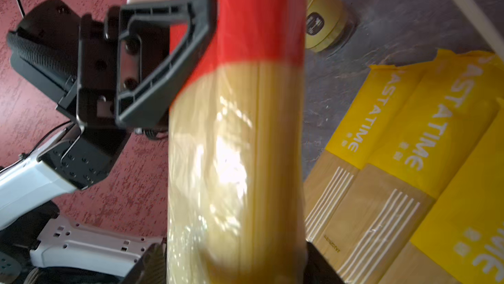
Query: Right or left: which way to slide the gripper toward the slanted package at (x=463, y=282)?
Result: right
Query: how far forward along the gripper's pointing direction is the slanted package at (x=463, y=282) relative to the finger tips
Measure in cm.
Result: 4.6
